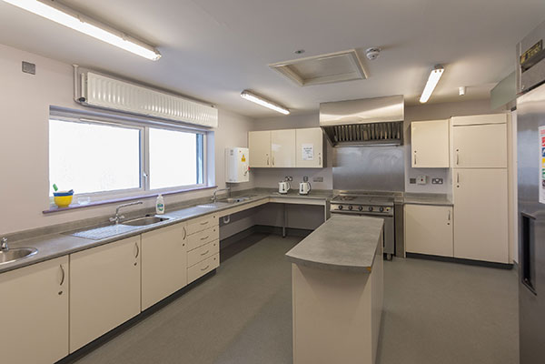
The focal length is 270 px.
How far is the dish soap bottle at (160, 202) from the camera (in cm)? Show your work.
Edge pixels: (160, 193), (160, 214)
True span ≈ 26.1 cm
Span in pixels = 214 - 193 = 21 px
Distance from the camera = focal length * true span / span in pixels = 270 * 26.1 / 21 = 335.6 cm
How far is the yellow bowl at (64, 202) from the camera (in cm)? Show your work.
Edge pixels: (53, 200), (72, 199)
True span ≈ 17.9 cm
Span in pixels = sqrt((72 - 53)^2 + (200 - 199)^2) = 19 px
Distance from the camera = focal length * true span / span in pixels = 270 * 17.9 / 19 = 254.4 cm
